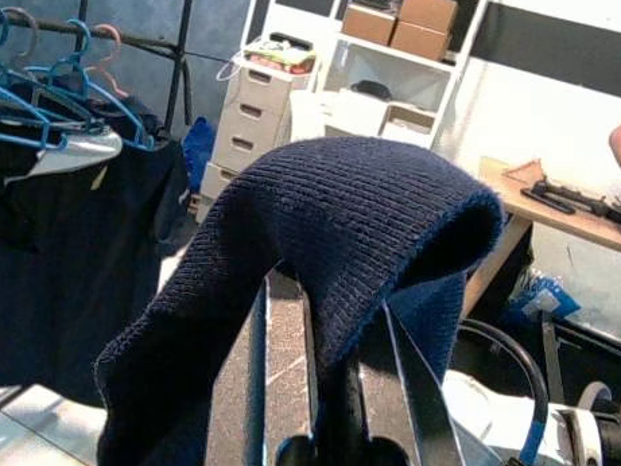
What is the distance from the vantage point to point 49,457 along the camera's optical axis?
1.07 metres

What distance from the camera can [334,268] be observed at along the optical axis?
83 millimetres

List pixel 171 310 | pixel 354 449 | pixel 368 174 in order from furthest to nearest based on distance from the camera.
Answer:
pixel 171 310 > pixel 368 174 > pixel 354 449

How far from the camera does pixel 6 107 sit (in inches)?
30.41

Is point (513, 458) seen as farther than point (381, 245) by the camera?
Yes

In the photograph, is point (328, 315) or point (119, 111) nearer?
point (328, 315)

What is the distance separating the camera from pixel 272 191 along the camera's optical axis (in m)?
0.10

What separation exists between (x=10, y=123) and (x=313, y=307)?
0.83 metres

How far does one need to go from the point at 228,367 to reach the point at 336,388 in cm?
1.5

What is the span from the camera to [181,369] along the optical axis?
125 mm

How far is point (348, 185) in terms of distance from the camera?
3.59 inches

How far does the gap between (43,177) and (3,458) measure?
0.57 meters

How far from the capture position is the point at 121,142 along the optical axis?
0.92m

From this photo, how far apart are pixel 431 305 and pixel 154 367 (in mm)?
64

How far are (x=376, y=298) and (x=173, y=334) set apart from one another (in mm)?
62

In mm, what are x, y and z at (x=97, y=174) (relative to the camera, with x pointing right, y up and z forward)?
(-372, 103, 929)

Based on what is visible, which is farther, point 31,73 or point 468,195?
point 31,73

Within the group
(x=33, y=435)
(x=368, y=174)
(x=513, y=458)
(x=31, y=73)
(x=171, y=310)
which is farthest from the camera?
(x=33, y=435)

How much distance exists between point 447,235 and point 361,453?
42 millimetres

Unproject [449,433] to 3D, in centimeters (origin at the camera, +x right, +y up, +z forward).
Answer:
(1.7, -2.4, 6.9)

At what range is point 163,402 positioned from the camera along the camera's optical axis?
0.13m

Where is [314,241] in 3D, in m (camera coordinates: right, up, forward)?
(0.001, -0.001, 0.089)

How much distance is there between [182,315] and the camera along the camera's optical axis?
0.12 m
